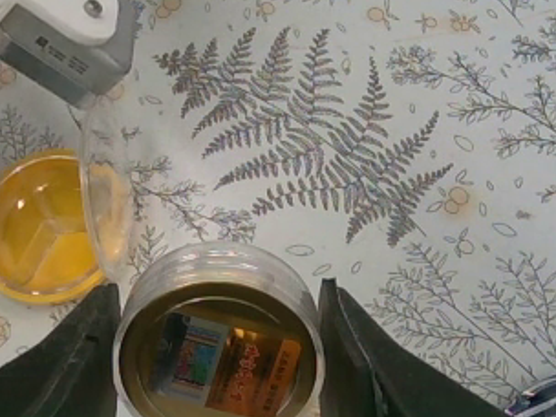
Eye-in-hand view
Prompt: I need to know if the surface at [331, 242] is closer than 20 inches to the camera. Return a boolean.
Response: true

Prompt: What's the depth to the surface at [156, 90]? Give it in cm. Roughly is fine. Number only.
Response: 36

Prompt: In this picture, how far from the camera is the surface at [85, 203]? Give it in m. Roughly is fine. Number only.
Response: 0.31

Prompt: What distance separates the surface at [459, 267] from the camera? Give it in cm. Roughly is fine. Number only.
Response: 32

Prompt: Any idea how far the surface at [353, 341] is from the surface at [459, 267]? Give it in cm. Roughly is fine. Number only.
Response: 22

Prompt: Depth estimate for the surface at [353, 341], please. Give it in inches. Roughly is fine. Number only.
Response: 4

